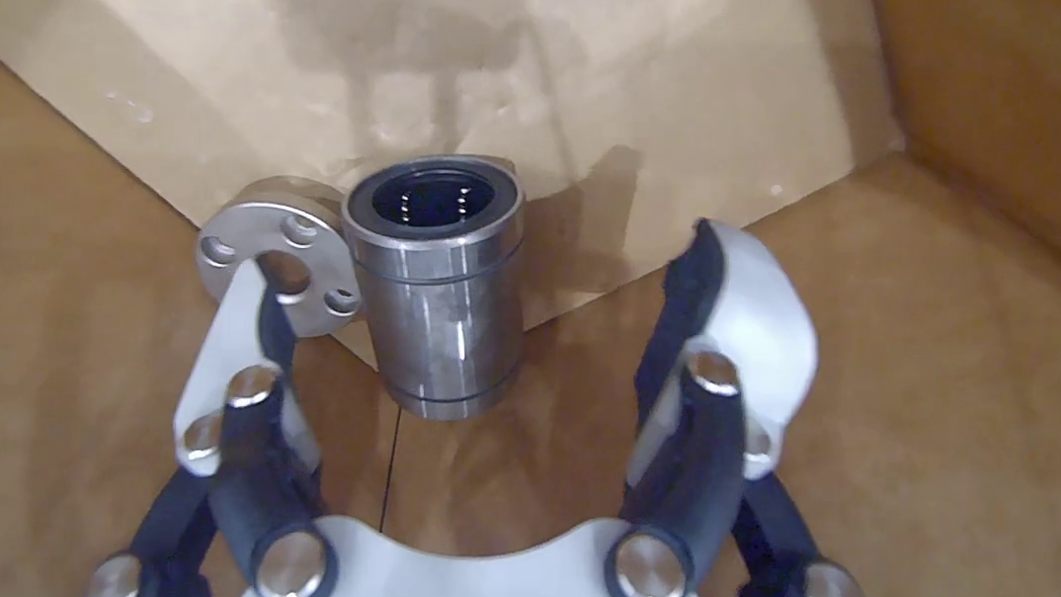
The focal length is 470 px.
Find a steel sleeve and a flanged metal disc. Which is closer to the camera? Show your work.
Steel sleeve: at (439, 297), depth ≈ 12.0 cm
Flanged metal disc: at (286, 258), depth ≈ 15.4 cm
Depths: 12.0 < 15.4
Closer to the camera: steel sleeve
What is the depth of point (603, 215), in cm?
16.4
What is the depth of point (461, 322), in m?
0.125
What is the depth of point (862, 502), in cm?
9.7
